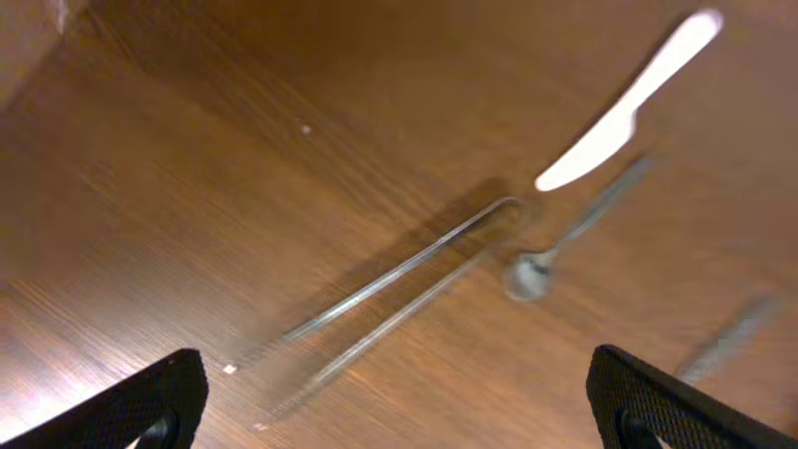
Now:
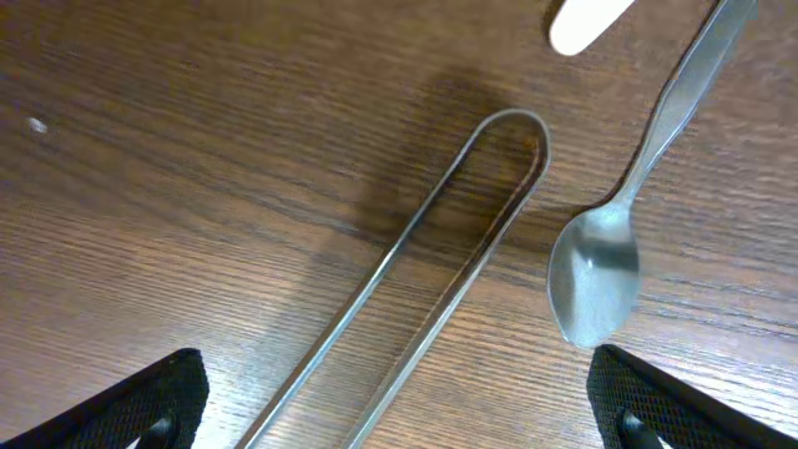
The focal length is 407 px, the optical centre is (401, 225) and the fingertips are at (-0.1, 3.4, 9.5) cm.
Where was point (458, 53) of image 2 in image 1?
[501, 173]
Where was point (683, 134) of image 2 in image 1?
[580, 238]
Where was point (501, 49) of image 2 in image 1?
[518, 178]
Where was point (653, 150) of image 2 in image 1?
[567, 239]
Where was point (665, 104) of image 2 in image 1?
[576, 223]
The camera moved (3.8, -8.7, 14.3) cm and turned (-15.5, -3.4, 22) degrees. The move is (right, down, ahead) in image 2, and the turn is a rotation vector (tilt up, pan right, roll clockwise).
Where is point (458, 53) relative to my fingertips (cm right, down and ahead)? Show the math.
Same point in image 1: (501, 173)
Lens distortion: small
Corrected for the turn = (501, 173) rotated by (15.5, 3.4, -22) degrees = (484, 11)
Parallax in y = 11 − 53 = -42 px
Pixels from centre = 11 − 225 = -214 px
Depth = (focal length × move down − pixels from centre × move ahead) ÷ parallax = (407 × (-8.7) − (-214) × 14.3) ÷ (-42) = (-3540.9 − (-3060.2)) ÷ (-42) = -480.7 ÷ (-42) = 11.4 cm
Right of the camera = (x − centre x) × depth ÷ focal length = (458 − 401) × 11.4 ÷ 407 = 1.6 cm
Down from the camera = (y − centre y) × depth ÷ focal length = (53 − 225) × 11.4 ÷ 407 = -4.8 cm
Offset = (right, down, depth) − fingertips = (1.6, -4.8, 11.4) − (-0.1, 3.4, 9.5) = (1.7, -8.2, 1.9) cm
Would the fingertips close on that exact spot? no
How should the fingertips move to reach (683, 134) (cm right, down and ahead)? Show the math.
Same point in image 1: (580, 238)
Lens distortion: small
Corrected for the turn = (580, 238) rotated by (15.5, 3.4, -22) degrees = (589, 48)
Parallax in x = 589 − 683 = -94 px
Pixels from centre = 589 − 401 = 188 px
Depth = (focal length × move right − pixels from centre × move ahead) ÷ parallax = (407 × 3.8 − 188 × 14.3) ÷ (-94) = (1546.6 − 2688.4) ÷ (-94) = -1141.8 ÷ (-94) = 12.1 cm
Right of the camera = (x − centre x) × depth ÷ focal length = (683 − 401) × 12.1 ÷ 407 = 8.4 cm
Down from the camera = (y − centre y) × depth ÷ focal length = (134 − 225) × 12.1 ÷ 407 = -2.7 cm
Offset = (right, down, depth) − fingertips = (8.4, -2.7, 12.1) − (-0.1, 3.4, 9.5) = (8.5, -6.1, 2.6) cm
Would the fingertips close on that exact spot? no
